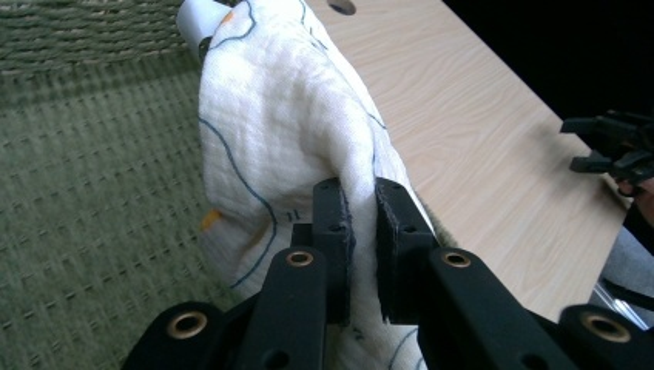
From the camera, how far is the basket floor at 85,201? (Unit: millimetres) Tell me briefly. About 249 millimeters.
Which of the spot at 56,228 or the spot at 477,221 is the shorter distance from the camera? Tell me briefly. Looks like the spot at 56,228.
is the spot at 71,111 further away than 520 millimeters from cam
(yes/no) No
